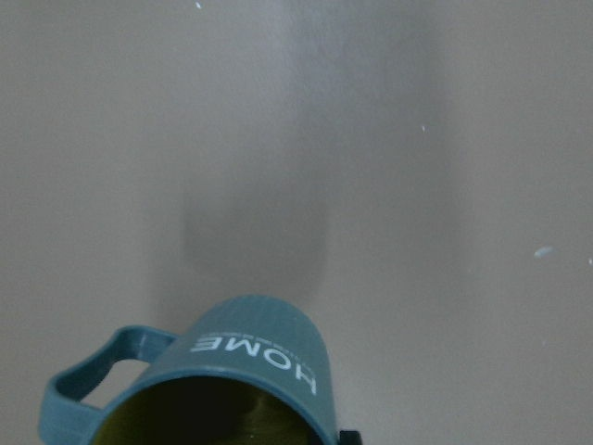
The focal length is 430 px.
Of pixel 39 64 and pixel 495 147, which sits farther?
pixel 39 64

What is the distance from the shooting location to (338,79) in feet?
1.032

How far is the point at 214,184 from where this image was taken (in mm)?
316

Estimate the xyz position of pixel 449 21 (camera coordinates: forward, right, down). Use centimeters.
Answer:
(31.1, 11.0, -14.5)

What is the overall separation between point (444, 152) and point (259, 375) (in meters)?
0.236

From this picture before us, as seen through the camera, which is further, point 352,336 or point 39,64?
point 39,64

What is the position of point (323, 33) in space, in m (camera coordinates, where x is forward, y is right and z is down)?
(0.317, 0.019, -0.139)

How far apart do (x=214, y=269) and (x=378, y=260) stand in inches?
4.66

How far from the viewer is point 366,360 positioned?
299mm

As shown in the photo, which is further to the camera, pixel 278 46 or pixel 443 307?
pixel 278 46

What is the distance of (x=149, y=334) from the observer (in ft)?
0.638

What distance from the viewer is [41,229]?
0.324 meters

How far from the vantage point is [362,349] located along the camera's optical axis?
0.983 ft

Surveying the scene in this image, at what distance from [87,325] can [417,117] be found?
0.285 m

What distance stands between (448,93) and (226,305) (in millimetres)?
229

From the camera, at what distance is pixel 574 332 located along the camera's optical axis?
0.950ft

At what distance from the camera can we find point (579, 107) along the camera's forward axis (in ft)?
0.982

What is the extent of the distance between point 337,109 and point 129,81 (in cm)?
16.0

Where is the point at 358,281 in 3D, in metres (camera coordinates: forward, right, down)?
(0.303, 0.043, 0.043)

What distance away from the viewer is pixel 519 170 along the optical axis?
0.984 feet

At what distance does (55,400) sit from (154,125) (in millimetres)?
230
